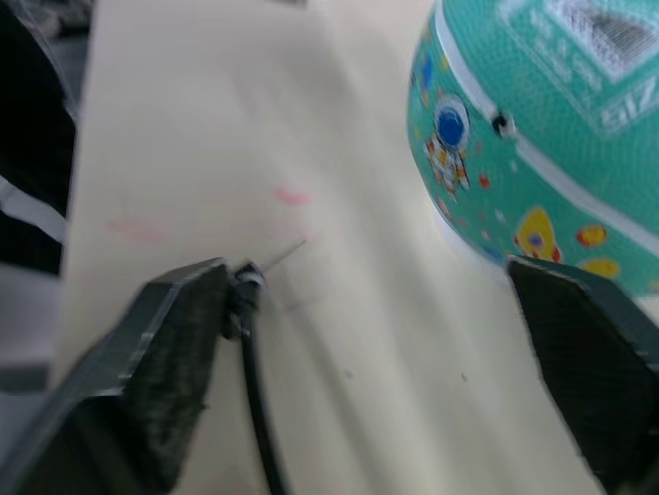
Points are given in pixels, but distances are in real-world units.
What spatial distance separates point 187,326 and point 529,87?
4.63 inches

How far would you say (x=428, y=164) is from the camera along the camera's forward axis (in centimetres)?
17.6

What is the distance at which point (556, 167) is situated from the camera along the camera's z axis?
0.12 metres

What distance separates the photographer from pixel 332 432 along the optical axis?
0.17 m

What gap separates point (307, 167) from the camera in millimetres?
243

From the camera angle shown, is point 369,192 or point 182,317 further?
point 369,192

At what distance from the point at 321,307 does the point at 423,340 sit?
0.05m

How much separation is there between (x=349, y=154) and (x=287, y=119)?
0.05 m

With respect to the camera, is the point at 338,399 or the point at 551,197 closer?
the point at 551,197

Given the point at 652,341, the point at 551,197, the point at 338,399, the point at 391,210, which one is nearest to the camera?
the point at 652,341

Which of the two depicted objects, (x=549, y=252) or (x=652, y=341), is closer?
(x=652, y=341)

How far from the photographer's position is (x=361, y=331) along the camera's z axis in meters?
0.19

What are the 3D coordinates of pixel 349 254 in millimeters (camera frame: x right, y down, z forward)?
(11, 5, 215)

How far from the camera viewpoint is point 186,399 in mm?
70

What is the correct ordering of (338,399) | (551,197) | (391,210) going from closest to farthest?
(551,197) → (338,399) → (391,210)

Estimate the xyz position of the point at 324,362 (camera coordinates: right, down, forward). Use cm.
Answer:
(-0.2, 5.4, 18.5)

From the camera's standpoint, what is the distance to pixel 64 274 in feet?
0.68

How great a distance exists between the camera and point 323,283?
0.673 feet

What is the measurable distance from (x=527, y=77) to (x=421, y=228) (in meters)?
0.11

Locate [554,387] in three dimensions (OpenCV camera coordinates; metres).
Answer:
(0.046, 0.029, 0.080)

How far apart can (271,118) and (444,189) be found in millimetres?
138

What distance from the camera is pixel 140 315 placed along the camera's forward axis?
65 millimetres

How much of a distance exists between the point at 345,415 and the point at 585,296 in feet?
0.42
